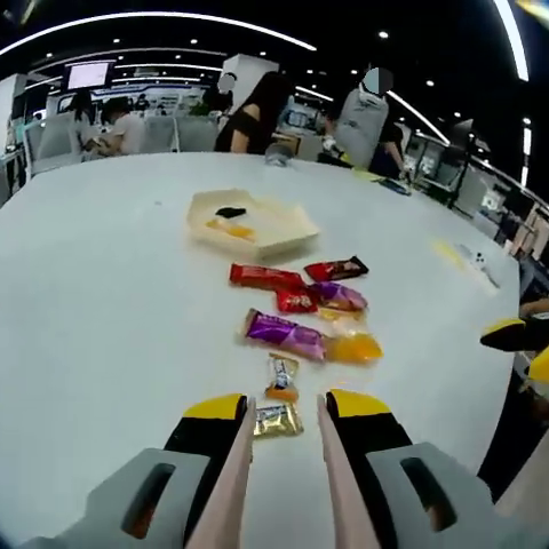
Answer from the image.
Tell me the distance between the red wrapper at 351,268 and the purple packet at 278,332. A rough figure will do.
17 centimetres
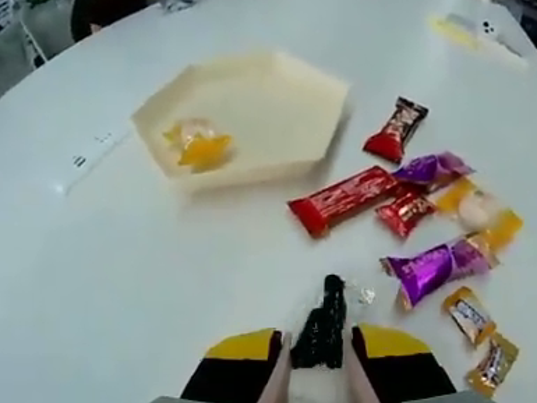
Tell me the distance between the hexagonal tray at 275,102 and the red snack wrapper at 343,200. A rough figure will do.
12 centimetres
